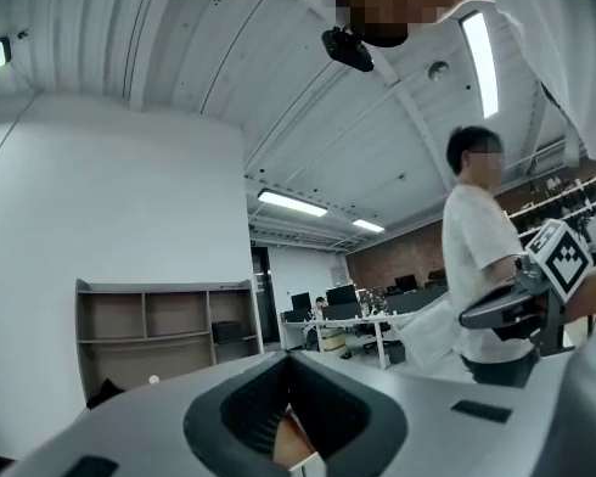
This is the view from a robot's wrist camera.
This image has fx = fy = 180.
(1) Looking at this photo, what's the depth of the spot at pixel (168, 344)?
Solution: 28 inches or so.
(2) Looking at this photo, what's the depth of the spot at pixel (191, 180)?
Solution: 46 inches or so.
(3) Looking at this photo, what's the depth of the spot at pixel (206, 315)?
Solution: 33 inches or so.
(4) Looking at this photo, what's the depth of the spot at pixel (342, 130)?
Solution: 84 inches or so.
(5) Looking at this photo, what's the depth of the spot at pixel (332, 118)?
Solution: 77 inches or so.
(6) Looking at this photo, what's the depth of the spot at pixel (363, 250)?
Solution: 242 inches or so.
